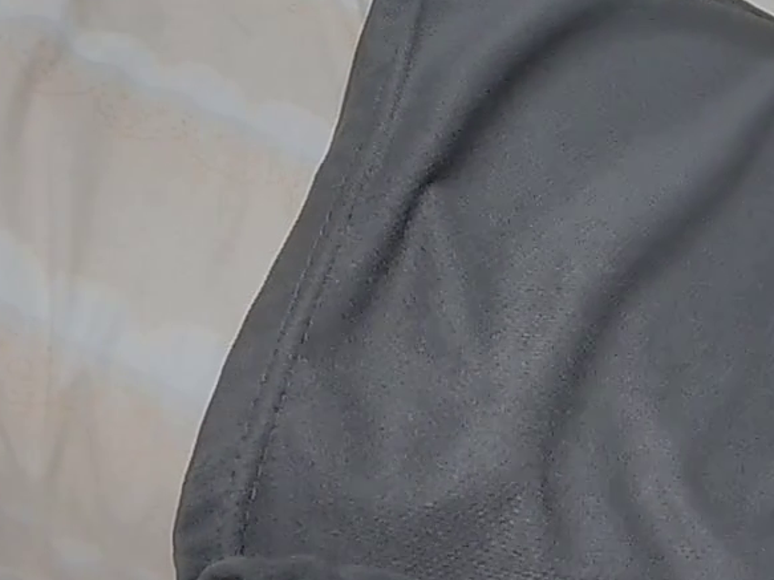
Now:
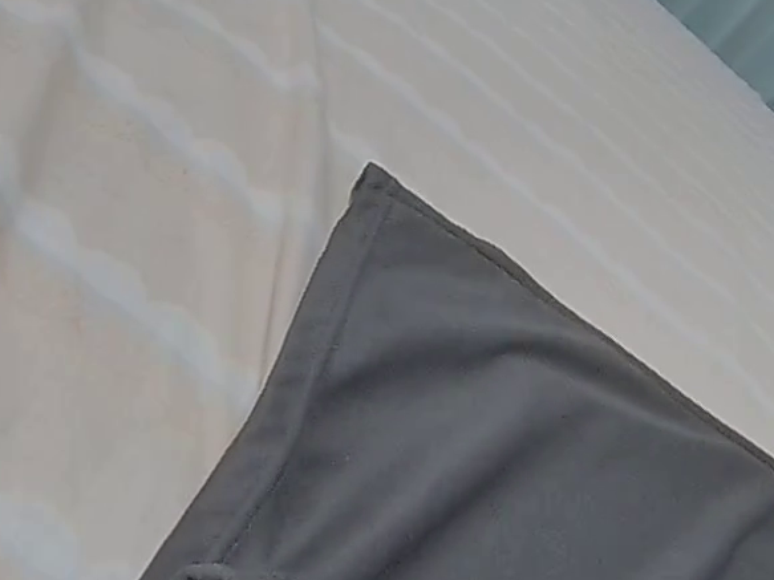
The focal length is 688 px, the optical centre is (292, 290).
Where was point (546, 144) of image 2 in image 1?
out of view
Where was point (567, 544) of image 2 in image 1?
[652, 90]
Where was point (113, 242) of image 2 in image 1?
out of view
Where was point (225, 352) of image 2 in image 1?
out of view
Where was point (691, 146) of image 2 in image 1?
out of view
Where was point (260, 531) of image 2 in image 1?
[392, 71]
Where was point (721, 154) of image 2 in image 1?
out of view
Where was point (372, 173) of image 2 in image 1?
out of view
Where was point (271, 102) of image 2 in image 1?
out of view
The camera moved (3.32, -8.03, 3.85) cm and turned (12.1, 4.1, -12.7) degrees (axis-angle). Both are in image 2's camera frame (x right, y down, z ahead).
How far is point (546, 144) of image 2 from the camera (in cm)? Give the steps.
Same point in image 1: out of view, so can't triangulate
Estimated depth ≈ 42.4 cm
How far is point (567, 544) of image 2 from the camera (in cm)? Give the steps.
Same point in image 1: (652, 90)
Lens distortion: too large to triangulate
Estimated depth ≈ 21.6 cm
